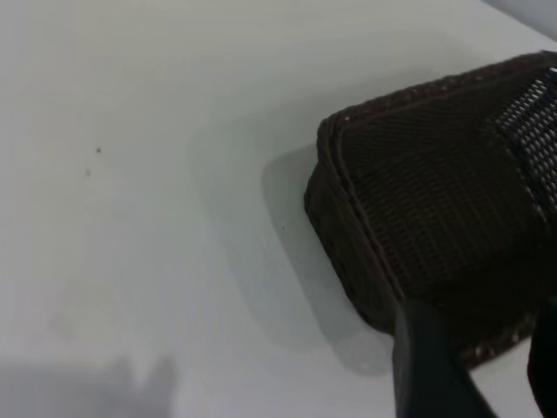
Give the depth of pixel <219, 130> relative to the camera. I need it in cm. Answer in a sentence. The estimated depth of pixel <219, 130> from the camera is 46.1 cm.
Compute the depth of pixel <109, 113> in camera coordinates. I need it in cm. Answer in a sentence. The camera sees pixel <109, 113> at a depth of 43.0 cm.
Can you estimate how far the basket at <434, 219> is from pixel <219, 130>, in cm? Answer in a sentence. The actual distance between pixel <219, 130> and the basket at <434, 219> is close to 21.1 cm.
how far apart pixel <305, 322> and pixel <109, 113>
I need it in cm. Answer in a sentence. Pixel <305, 322> and pixel <109, 113> are 23.0 cm apart.
